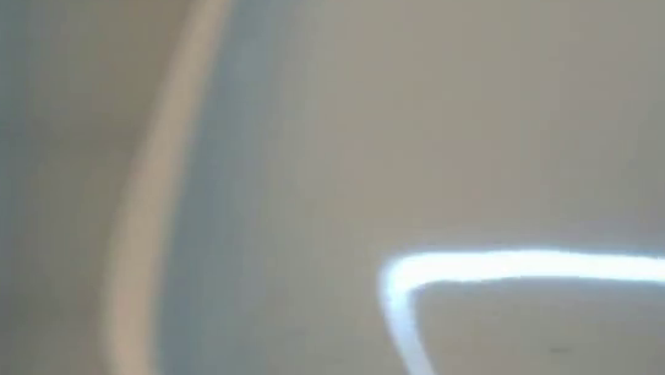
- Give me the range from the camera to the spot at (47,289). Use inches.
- 9.8 in.
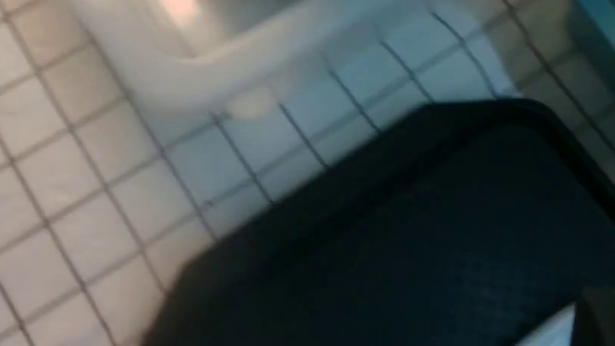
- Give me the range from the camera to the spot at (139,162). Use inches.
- 17.4 in.
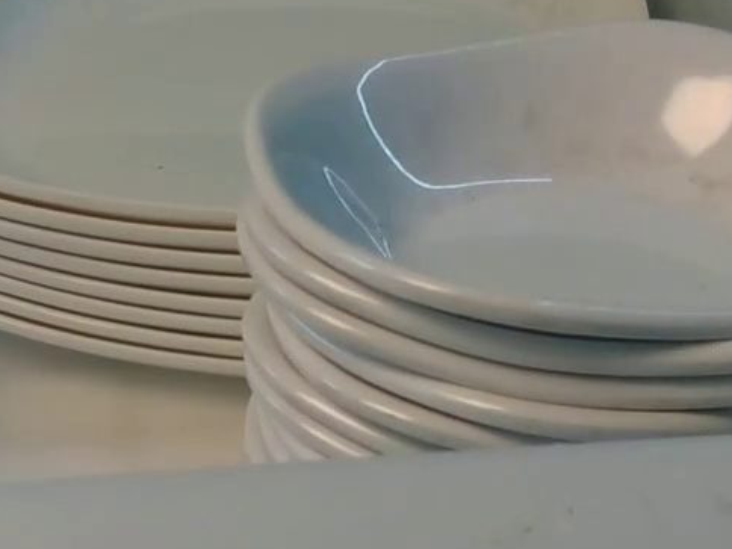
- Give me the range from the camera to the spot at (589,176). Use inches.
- 12.0 in.
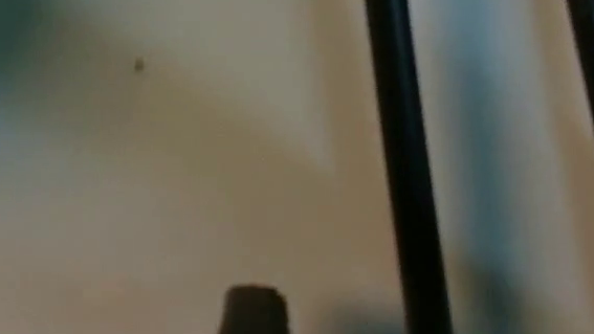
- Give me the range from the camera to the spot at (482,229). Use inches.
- 5.1 in.
